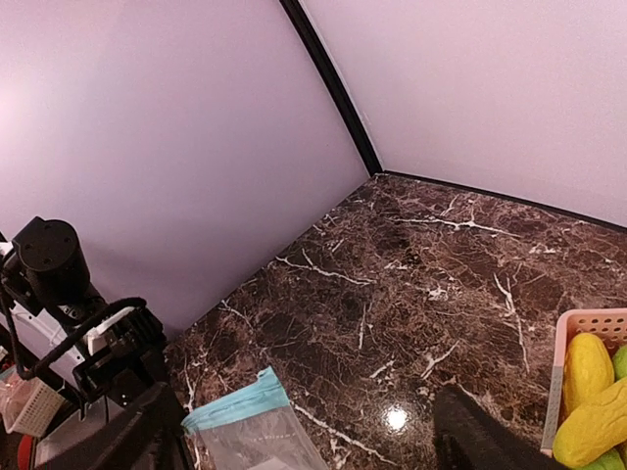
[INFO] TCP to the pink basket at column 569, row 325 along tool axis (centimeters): 13.3
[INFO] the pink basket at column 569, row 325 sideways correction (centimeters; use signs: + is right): 26.9
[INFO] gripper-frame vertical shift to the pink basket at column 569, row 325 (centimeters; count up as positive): -10.7
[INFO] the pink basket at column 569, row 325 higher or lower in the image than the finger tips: higher
